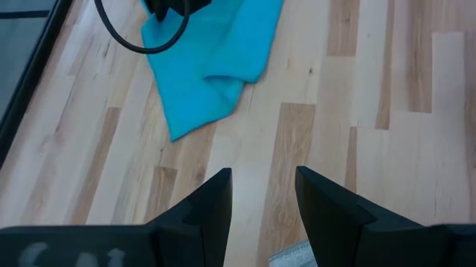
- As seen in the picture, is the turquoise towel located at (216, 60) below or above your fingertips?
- Above
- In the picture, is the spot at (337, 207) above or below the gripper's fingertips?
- Below
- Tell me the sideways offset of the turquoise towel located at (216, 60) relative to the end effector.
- Left 4.9 centimetres
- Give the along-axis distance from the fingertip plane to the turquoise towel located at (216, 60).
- 29.3 centimetres
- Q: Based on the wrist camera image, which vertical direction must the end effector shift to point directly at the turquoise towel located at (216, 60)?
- Up
